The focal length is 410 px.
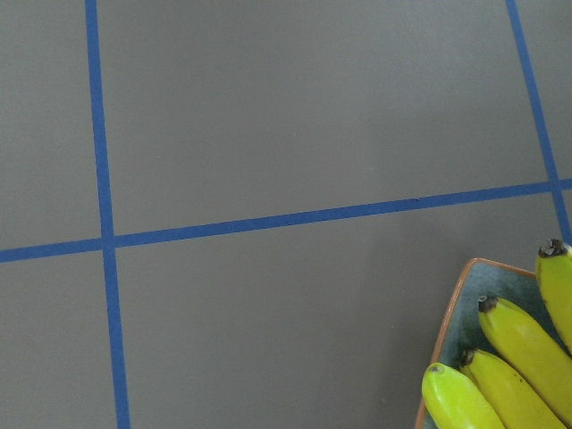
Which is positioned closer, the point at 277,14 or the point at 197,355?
the point at 197,355

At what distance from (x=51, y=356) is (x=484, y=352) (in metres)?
0.332

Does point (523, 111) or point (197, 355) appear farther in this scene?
point (523, 111)

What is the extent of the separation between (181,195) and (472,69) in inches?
11.72

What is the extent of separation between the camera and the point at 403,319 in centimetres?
35.7

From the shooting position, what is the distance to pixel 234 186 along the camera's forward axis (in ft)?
1.189

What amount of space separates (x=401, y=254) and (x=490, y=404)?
0.430 ft

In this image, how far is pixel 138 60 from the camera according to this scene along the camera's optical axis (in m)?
0.372

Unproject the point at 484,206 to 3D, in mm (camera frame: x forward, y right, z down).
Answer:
(378, 181, -9)

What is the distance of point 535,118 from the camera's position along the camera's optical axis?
394 millimetres

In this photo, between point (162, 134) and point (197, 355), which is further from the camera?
point (162, 134)

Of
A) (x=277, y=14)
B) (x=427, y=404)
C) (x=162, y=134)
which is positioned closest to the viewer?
(x=427, y=404)

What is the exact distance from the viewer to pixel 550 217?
14.99 inches

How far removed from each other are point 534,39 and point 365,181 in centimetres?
22.8

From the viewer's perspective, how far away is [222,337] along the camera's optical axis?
0.343m

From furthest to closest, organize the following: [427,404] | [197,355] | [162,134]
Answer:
[162,134]
[197,355]
[427,404]

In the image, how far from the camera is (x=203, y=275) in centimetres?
34.9

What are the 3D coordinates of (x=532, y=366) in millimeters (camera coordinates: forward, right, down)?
(291, 174, 106)

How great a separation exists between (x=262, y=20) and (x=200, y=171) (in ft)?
0.510

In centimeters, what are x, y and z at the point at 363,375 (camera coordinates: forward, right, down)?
(34.7, 6.5, 13.4)

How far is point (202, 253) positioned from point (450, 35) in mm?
314

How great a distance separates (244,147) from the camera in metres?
0.368

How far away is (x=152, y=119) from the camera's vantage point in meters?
0.365
